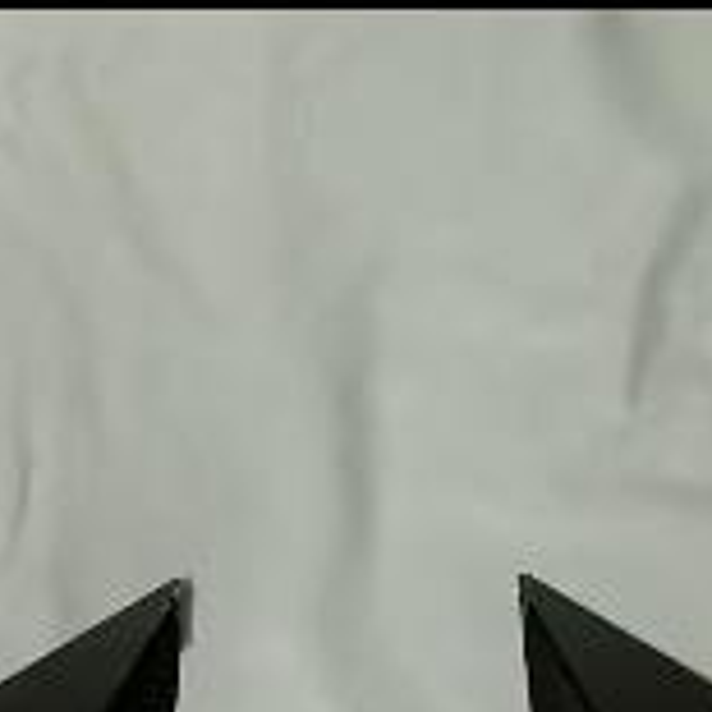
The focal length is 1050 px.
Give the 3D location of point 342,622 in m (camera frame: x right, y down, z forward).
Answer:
(-0.004, 0.086, 0.335)

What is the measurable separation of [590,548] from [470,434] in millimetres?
50

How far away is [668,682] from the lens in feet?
0.408

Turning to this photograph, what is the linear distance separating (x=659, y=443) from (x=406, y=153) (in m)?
0.120

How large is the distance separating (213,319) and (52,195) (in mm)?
85

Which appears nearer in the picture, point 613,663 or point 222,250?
point 613,663

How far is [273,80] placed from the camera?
36.5 cm

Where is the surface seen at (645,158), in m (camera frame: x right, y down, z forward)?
(0.083, -0.056, 0.314)

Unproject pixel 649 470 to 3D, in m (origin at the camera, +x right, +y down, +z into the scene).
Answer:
(0.083, 0.033, 0.303)

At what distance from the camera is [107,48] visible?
1.283ft

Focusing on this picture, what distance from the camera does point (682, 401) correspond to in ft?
0.989

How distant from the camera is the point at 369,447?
0.337 meters

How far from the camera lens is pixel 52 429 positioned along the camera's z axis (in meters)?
0.385

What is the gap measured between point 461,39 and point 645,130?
0.066 m

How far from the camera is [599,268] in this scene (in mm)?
316

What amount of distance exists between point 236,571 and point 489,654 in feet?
0.296

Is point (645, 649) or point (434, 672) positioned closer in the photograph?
point (645, 649)

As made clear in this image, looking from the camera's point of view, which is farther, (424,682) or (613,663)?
(424,682)

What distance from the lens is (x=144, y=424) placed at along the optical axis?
0.371 m

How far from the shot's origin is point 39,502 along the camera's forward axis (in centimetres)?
38.5

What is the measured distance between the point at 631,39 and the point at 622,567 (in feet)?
0.501
